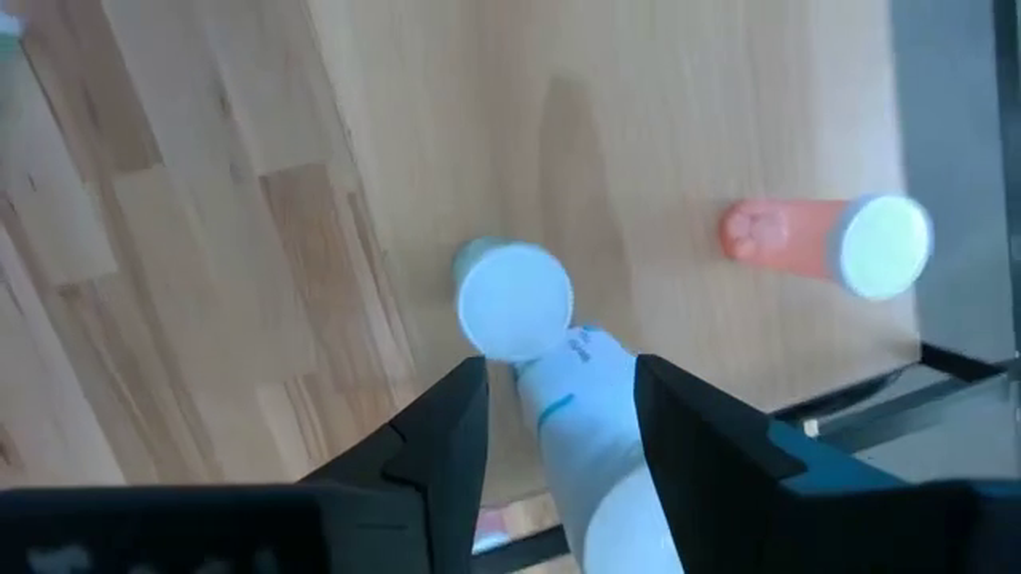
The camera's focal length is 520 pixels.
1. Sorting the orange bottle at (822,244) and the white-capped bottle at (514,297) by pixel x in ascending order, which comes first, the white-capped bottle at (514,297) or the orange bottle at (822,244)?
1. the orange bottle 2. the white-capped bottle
2
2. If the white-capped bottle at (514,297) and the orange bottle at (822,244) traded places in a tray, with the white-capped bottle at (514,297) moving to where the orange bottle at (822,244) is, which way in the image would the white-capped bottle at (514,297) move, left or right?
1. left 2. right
2
